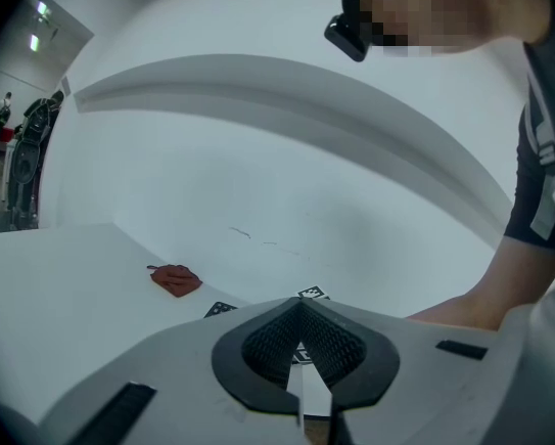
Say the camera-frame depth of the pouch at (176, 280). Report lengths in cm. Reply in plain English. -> The depth is 44 centimeters.
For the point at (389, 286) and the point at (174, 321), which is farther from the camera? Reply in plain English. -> The point at (389, 286) is further away.
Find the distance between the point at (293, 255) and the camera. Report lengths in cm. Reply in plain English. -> 47 centimeters from the camera.
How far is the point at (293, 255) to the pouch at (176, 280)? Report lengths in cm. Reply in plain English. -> Just about 39 centimeters.
